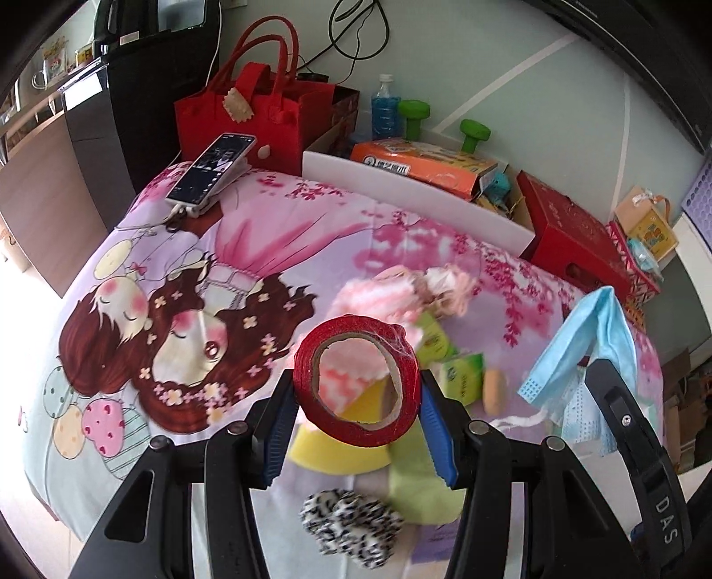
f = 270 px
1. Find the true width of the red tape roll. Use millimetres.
Approximately 52 mm
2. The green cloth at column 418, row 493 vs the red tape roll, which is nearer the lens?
The red tape roll
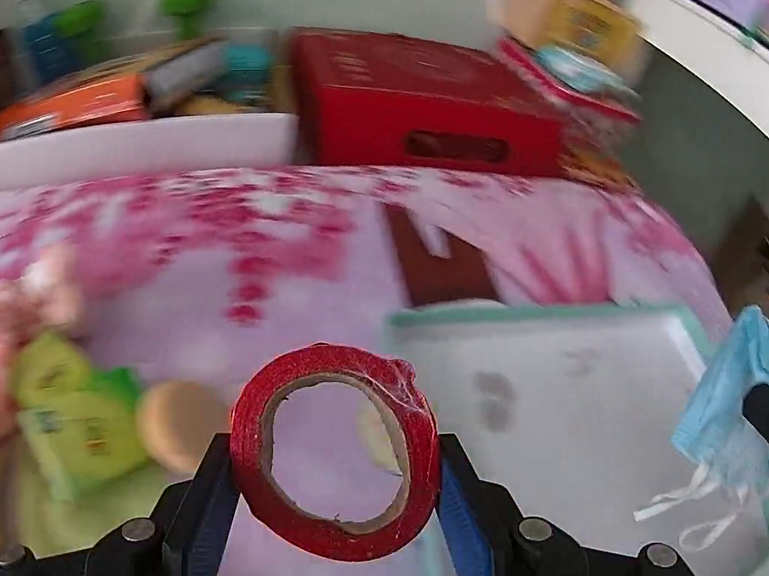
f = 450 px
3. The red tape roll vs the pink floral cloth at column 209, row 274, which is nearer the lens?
The red tape roll
